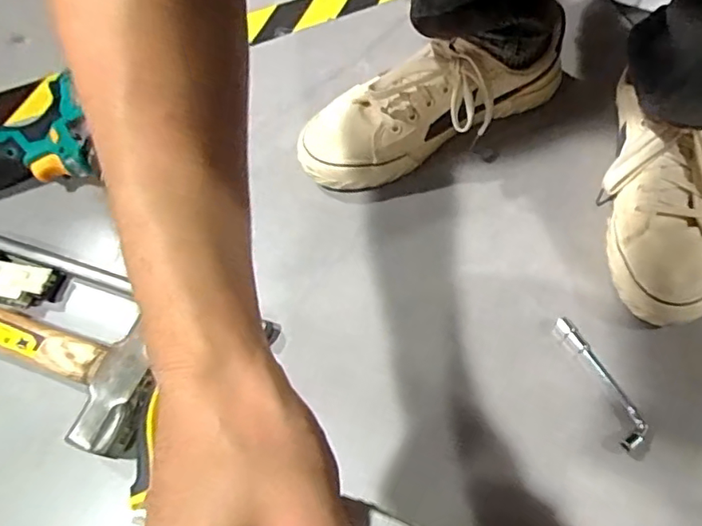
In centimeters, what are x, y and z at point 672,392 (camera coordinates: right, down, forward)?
(24.7, 10.0, 37.7)

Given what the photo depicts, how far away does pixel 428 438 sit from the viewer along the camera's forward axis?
395 millimetres

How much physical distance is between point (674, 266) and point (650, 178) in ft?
0.24

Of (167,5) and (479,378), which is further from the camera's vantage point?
(479,378)

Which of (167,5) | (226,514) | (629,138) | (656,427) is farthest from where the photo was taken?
(629,138)

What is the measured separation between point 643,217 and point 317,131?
287 millimetres

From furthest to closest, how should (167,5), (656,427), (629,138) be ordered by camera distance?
(629,138) > (656,427) > (167,5)

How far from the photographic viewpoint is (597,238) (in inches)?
17.62

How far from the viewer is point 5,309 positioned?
0.48 metres

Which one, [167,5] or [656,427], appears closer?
[167,5]

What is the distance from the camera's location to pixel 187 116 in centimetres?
21.7

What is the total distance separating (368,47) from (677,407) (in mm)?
457

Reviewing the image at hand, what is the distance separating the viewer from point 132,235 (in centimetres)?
20.2

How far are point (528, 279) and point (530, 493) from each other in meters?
0.17

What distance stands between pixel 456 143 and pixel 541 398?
0.25m

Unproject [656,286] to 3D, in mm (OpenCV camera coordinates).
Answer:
(233, 18, 379)

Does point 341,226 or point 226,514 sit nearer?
point 226,514

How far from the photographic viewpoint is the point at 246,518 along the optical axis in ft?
0.57

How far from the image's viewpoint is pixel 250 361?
19.6 centimetres

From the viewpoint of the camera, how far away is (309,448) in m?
0.18

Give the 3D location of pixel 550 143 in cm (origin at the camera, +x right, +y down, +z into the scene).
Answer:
(19.3, -11.5, 49.9)

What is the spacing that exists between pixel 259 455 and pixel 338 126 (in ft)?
1.19

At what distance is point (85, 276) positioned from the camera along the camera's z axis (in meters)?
0.49
